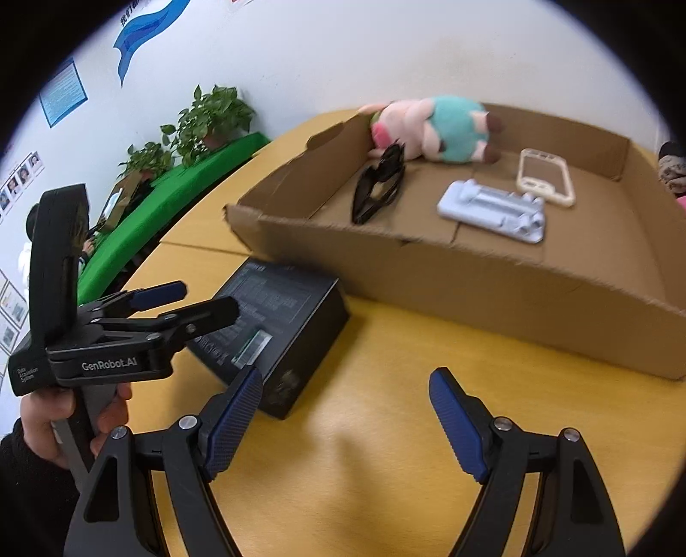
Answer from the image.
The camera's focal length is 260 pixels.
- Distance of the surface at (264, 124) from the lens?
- around 100.0 centimeters
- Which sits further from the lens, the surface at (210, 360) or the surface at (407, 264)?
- the surface at (210, 360)
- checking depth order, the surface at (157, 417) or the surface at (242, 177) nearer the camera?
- the surface at (157, 417)
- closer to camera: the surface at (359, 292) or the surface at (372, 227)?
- the surface at (359, 292)
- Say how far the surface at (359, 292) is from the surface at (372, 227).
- around 8.9 centimeters
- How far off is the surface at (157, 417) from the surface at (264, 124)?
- around 124.6 centimeters
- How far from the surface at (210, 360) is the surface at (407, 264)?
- around 14.3 centimeters
